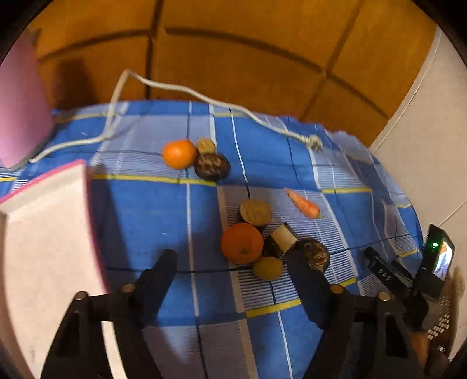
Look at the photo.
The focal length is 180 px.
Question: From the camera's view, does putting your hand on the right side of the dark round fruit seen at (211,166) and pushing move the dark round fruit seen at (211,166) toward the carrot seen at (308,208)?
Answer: No

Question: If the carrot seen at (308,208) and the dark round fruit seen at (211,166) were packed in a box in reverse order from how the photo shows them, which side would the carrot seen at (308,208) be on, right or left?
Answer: Left

